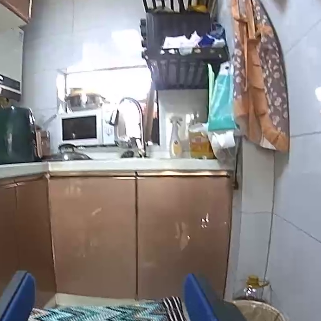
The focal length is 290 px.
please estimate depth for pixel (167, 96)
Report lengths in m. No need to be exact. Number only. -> 1.9
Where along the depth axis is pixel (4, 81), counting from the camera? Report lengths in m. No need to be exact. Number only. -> 1.6
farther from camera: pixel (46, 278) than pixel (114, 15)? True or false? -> False
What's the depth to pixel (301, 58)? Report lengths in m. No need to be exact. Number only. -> 0.8
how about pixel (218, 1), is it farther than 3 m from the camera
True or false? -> False
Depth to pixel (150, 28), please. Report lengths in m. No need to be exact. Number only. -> 1.4
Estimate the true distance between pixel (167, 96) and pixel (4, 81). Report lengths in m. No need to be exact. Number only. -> 1.1
